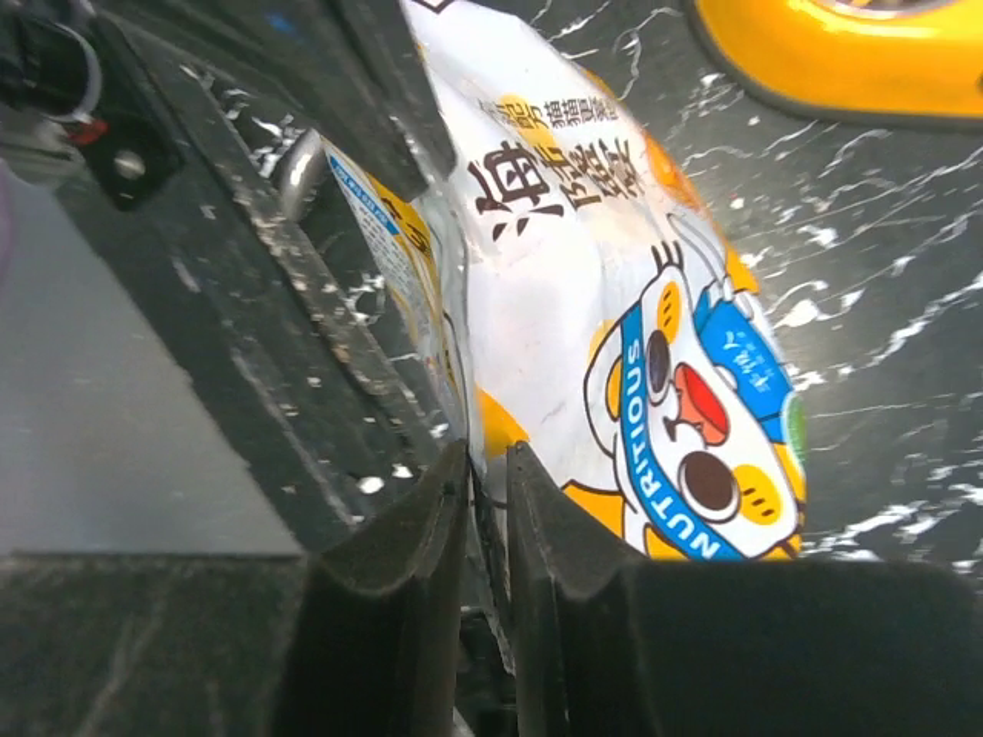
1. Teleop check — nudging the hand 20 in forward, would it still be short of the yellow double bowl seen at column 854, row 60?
no
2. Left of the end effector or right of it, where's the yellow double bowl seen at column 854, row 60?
right
